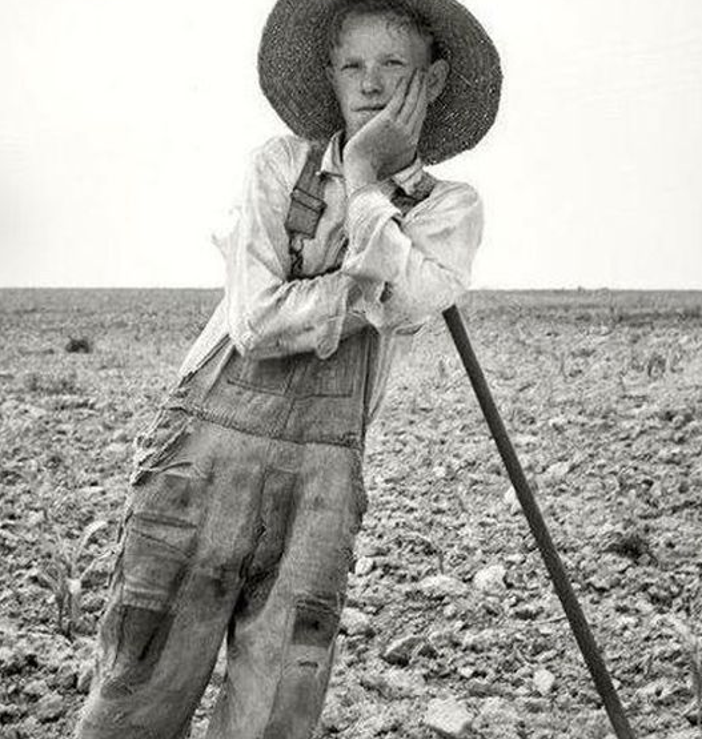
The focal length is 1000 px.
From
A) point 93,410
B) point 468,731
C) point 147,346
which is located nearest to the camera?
point 468,731

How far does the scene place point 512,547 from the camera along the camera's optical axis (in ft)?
16.8

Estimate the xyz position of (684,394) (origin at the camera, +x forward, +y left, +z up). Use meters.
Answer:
(7.64, -2.55, -0.19)

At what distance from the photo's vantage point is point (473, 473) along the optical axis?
6.29 m

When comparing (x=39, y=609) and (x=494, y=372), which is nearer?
(x=39, y=609)

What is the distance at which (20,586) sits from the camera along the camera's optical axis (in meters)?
4.74

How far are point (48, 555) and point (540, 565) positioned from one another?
8.11ft

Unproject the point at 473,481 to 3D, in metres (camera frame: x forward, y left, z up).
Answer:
(6.15, -0.75, -0.69)

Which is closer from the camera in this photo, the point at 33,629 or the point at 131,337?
the point at 33,629

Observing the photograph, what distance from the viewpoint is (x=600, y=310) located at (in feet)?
55.4

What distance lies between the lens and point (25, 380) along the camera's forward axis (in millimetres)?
9560

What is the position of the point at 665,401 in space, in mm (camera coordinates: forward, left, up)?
(7418, -2340, -238)

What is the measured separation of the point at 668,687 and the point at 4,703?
2.50 meters

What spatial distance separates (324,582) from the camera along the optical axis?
2.09 m

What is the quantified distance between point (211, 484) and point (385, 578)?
114 inches

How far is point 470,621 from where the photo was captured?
4.39m

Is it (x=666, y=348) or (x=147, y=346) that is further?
(x=147, y=346)

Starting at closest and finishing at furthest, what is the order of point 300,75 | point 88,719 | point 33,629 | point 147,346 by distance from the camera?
point 88,719 < point 300,75 < point 33,629 < point 147,346

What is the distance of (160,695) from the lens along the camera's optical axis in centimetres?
211

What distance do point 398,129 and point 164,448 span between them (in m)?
0.84

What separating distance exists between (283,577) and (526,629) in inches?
98.5

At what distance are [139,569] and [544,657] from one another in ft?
8.15

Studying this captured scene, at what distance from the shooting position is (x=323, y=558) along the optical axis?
6.85 ft
